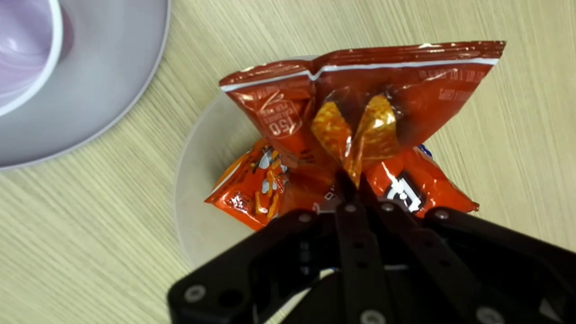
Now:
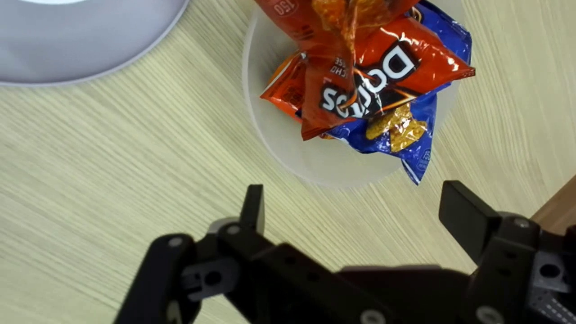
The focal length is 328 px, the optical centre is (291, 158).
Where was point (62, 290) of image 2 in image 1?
out of view
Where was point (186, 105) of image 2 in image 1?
[124, 197]
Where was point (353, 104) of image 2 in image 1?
hidden
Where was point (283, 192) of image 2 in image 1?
hidden
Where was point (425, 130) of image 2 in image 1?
hidden
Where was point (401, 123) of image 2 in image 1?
hidden
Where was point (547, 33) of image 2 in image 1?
[512, 152]
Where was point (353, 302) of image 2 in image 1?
on the gripper
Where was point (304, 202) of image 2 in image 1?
hidden
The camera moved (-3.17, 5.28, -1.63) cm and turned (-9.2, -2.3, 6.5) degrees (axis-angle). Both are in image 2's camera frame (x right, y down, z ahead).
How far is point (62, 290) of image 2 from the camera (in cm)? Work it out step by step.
In image 1: out of view, so can't triangulate
Estimated depth ≈ 33.2 cm
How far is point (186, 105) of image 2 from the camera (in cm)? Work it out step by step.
In image 1: (124, 197)
Lens distortion: small
Corrected for the turn = (124, 197) rotated by (9.2, 2.3, -6.5) degrees = (144, 161)
Parallax in y = 161 - 105 = 56 px
Pixels from centre = 161 - 158 = 3 px
Depth = (focal length × move down - pixels from centre × move ahead) / parallax = (328 × 5.28 - 3 × (-1.63)) / 56 = (1731.84 - (-4.89)) / 56 = 1736.73 / 56 = 31.0 cm
